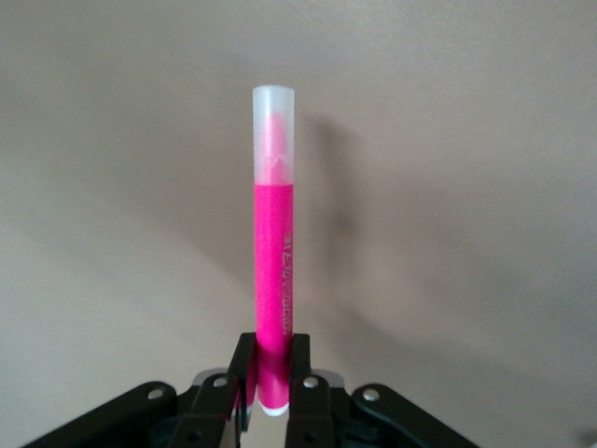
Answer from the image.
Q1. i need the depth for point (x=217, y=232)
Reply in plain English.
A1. The photo places point (x=217, y=232) at a depth of 21.5 cm.

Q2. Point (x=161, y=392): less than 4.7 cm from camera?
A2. No.

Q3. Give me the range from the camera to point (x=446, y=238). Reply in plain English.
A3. The camera sees point (x=446, y=238) at a depth of 17.0 cm.

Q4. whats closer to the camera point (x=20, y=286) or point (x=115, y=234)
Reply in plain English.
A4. Of point (x=20, y=286) and point (x=115, y=234), nearest the camera position is point (x=115, y=234).

